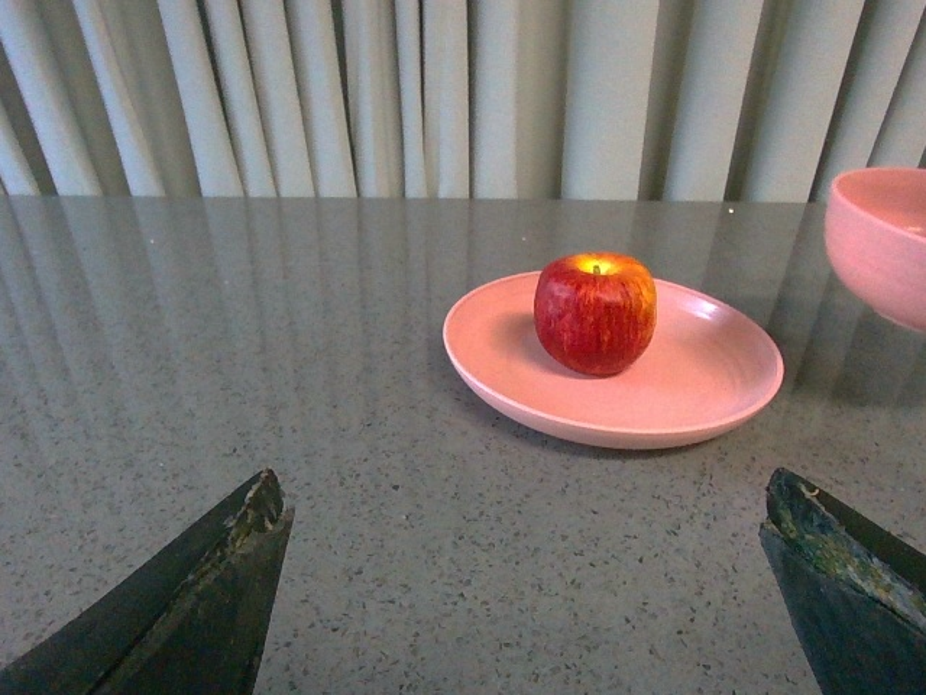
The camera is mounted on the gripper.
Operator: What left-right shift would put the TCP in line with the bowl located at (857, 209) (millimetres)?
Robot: Looks like 193mm right.
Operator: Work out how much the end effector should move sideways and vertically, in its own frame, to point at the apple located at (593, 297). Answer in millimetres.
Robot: Move 62mm right and 58mm down.
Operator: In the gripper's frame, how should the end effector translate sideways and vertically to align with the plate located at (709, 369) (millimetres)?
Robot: Go 142mm right and 114mm down.
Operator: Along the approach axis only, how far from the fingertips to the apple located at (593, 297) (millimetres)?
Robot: 206mm forward.
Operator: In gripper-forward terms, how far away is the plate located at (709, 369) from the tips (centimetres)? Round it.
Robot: I'd say 22cm.
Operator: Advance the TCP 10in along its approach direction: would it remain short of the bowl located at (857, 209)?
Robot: no
